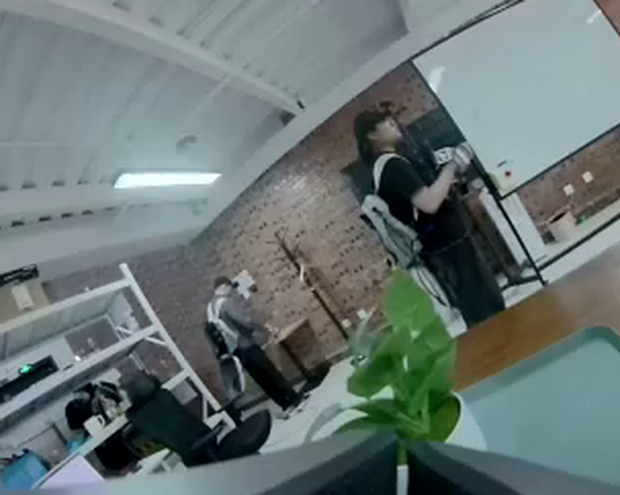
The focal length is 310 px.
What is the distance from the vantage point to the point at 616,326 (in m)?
0.256

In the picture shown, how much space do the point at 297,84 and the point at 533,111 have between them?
2731mm

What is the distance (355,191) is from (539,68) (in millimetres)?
1708

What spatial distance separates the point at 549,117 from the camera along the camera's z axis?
1.202 meters

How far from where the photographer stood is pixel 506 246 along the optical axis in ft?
8.073

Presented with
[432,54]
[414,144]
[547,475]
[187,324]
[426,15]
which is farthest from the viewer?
[187,324]

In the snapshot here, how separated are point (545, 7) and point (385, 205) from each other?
1482mm

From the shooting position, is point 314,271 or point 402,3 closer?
point 402,3

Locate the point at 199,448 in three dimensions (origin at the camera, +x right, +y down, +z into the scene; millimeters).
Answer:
(-679, 1095, 1587)

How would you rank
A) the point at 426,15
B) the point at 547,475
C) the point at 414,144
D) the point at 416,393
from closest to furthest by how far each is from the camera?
the point at 547,475
the point at 416,393
the point at 414,144
the point at 426,15

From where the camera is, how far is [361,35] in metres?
3.015

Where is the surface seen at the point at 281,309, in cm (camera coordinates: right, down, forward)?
(-37.6, 78.2, 398.3)

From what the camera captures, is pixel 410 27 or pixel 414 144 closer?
pixel 414 144

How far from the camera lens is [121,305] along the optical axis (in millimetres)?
2538

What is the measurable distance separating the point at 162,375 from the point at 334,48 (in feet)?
12.924

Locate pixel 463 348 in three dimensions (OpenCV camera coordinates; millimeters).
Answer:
(275, 188, 501)

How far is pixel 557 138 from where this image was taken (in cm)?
119.2

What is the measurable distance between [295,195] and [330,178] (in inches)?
18.63

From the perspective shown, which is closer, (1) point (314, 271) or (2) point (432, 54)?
(2) point (432, 54)

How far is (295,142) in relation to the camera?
144.60 inches

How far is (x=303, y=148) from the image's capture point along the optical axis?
3634mm

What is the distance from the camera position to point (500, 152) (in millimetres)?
1285

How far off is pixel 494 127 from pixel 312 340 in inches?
125.75
